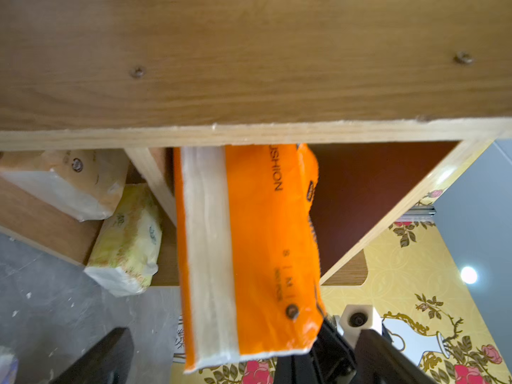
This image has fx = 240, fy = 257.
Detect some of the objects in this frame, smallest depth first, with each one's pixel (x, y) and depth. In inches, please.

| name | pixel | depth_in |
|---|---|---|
| orange tissue package | [249, 267] | 4.4 |
| wooden shelf | [154, 165] | 4.8 |
| yellow tissue package | [122, 260] | 11.0 |
| wooden shelf | [354, 272] | 14.3 |

